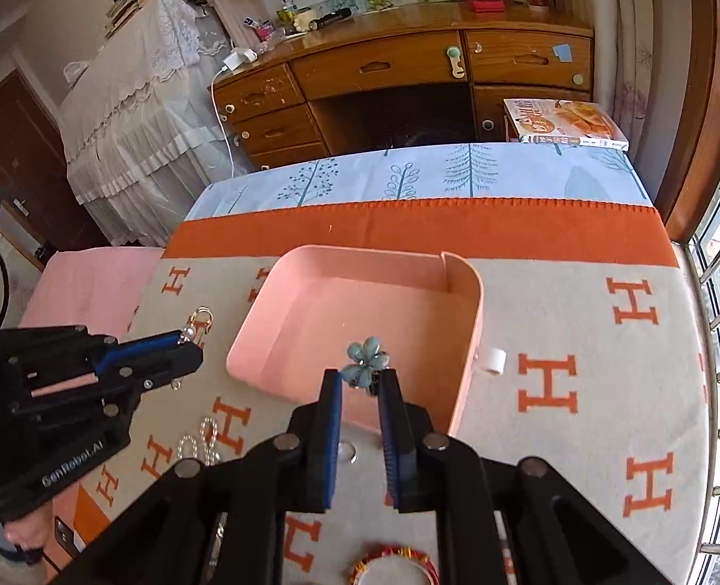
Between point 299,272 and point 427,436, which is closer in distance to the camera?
point 427,436

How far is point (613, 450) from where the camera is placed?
153mm

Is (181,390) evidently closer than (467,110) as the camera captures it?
Yes

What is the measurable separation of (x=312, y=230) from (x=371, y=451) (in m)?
0.239

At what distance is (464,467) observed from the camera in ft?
0.220

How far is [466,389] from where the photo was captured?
19.6 cm

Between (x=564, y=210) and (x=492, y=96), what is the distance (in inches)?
24.72

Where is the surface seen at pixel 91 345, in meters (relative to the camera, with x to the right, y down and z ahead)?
(-0.147, 0.029, 0.132)

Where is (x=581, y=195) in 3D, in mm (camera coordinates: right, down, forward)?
(230, -101, 271)

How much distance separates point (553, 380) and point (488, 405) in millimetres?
52

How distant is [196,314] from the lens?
13.68 inches

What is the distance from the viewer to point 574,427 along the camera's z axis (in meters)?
0.174

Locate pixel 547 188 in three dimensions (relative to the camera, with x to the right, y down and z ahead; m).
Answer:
(0.197, -0.110, 0.290)

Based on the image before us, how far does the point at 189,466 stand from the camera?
6.5 centimetres

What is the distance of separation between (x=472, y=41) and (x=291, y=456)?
2.853 ft

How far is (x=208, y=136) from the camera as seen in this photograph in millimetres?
1044

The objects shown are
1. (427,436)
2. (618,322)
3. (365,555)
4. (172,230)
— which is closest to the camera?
(427,436)

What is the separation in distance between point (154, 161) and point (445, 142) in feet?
3.895

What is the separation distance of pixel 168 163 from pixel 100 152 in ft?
1.780

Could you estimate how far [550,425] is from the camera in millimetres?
181

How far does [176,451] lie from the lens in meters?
0.255

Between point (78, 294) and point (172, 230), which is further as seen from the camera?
point (172, 230)

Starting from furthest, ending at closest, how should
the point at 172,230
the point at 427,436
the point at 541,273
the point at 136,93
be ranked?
the point at 172,230, the point at 136,93, the point at 541,273, the point at 427,436
